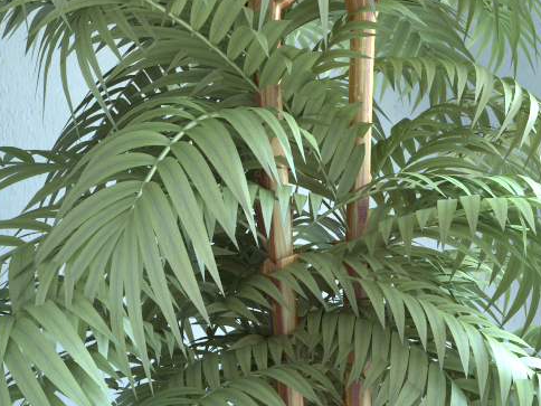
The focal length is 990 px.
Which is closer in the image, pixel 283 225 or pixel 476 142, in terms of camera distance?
pixel 283 225

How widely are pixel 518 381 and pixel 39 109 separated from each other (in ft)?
4.47

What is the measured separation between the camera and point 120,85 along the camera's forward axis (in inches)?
79.8

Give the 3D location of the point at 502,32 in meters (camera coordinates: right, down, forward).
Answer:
(0.30, -0.22, 1.24)

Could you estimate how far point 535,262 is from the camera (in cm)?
94

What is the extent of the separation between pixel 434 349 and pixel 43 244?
343mm

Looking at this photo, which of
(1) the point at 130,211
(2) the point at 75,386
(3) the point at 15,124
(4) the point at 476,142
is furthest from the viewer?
(3) the point at 15,124

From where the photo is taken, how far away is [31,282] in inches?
28.8

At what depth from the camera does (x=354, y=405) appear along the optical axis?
0.98 m

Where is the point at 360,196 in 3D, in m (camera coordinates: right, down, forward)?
(0.09, -0.01, 0.96)

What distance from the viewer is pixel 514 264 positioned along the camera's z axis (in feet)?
3.40

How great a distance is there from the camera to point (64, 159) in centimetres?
93

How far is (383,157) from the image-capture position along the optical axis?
1075 mm

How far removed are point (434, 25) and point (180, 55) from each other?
0.42m

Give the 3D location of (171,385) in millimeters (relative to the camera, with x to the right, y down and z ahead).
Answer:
(-85, 158, 876)

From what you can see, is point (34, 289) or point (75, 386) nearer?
point (75, 386)

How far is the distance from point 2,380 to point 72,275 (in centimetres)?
9

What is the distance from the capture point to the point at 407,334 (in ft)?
2.88

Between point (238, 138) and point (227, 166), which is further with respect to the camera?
point (238, 138)

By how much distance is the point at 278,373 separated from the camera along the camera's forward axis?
2.78 feet

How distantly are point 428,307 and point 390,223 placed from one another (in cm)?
8

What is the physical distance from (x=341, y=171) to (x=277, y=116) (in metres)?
0.09

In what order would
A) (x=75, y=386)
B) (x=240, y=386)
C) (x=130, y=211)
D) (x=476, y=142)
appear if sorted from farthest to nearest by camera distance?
(x=476, y=142) > (x=240, y=386) > (x=130, y=211) > (x=75, y=386)
